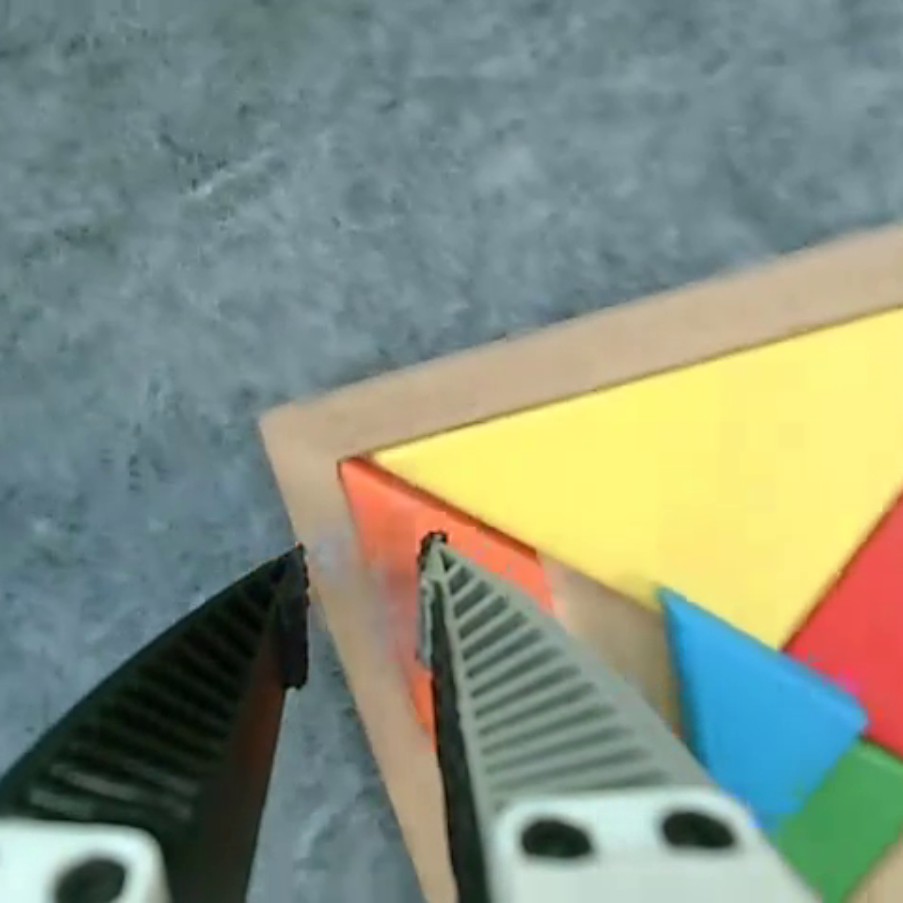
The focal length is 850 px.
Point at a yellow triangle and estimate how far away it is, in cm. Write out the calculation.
Pixel: (725, 480)
Endpoints: (665, 372), (733, 623)
Size in pixels = √((733 − 665)² + (623 − 372)²) = 260 px
Actual size ≈ 4.0 cm
Distance = focal length × actual size / size in pixels = 850 × 4.0 / 260 = 13.1 cm
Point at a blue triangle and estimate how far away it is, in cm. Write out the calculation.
Pixel: (766, 723)
Endpoints: (670, 647), (825, 776)
Size in pixels = √((825 − 670)² + (776 − 647)²) = 202 px
Actual size ≈ 2.9 cm
Distance = focal length × actual size / size in pixels = 850 × 2.9 / 202 = 12.2 cm
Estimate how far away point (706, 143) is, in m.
0.121
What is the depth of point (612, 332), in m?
0.121
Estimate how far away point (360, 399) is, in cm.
12.7
